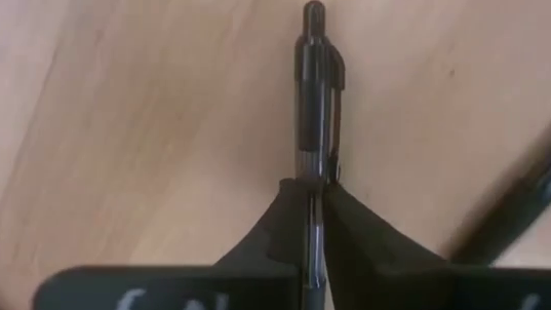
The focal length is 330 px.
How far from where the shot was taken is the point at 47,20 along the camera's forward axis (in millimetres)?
89

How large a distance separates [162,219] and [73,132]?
39 millimetres

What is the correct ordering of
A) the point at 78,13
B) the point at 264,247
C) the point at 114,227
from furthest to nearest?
the point at 114,227 > the point at 78,13 > the point at 264,247

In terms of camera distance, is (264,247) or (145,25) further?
(145,25)

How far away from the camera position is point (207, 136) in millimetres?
102

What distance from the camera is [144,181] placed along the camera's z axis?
0.107 metres

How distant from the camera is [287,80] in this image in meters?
0.098

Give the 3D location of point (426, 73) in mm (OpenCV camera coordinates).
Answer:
(45, -24, 99)

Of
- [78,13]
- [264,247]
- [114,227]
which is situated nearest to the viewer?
[264,247]

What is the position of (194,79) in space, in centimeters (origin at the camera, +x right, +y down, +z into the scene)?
(-2.4, -2.2, 9.6)

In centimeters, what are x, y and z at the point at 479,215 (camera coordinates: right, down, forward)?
(7.1, 2.1, 11.6)

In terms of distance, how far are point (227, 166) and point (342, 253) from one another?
52mm

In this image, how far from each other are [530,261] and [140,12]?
15.8cm

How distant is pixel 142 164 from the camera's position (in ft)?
0.344

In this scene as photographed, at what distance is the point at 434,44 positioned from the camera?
0.314 feet

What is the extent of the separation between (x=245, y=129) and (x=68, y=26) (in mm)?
57

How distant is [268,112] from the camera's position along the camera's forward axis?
0.101 m

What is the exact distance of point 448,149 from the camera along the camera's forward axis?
0.352 ft

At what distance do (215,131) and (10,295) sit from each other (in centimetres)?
9.9

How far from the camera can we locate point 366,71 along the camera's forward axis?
98 mm

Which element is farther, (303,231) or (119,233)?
(119,233)

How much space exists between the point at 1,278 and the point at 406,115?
0.492ft
